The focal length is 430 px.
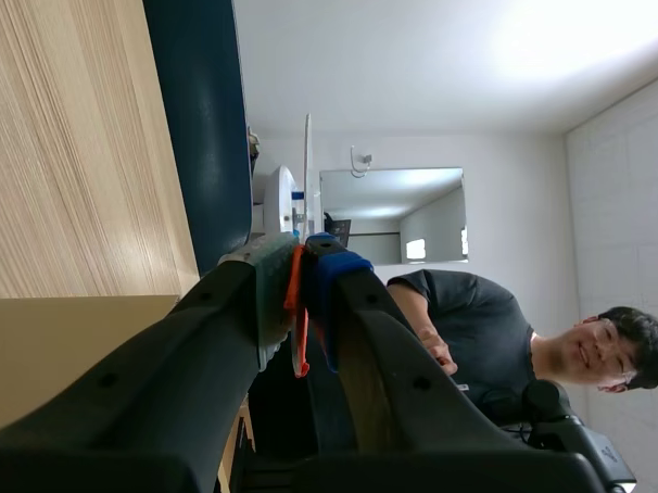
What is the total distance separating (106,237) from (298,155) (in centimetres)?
254.3

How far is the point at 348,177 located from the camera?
2.84m

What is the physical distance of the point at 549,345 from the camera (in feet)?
3.49

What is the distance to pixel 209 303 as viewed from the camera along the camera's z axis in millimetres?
88

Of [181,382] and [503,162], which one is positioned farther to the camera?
[503,162]

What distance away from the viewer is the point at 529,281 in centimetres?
267.5

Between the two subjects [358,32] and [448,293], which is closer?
[448,293]

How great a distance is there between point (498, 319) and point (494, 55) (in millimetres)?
1291

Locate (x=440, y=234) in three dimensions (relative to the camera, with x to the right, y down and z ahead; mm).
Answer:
(803, -91, 3045)

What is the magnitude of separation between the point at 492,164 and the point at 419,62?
1104mm

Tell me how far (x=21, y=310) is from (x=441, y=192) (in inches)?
117.12

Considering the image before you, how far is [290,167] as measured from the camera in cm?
281.9

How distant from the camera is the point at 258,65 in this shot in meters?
1.94

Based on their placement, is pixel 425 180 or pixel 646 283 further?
pixel 425 180

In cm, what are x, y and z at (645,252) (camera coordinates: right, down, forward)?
(160.6, 3.1, 208.2)

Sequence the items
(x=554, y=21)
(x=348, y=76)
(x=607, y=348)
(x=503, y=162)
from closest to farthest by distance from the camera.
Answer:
(x=607, y=348) < (x=554, y=21) < (x=348, y=76) < (x=503, y=162)

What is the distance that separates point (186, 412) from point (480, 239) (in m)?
2.83

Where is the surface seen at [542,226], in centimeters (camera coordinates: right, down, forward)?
(137.6, -13.0, 268.4)

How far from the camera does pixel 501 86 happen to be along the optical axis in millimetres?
2084

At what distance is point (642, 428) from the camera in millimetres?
2159

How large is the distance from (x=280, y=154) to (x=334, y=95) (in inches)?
28.05

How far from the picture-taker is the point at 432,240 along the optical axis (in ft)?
10.37

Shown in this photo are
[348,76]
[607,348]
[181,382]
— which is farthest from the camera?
[348,76]
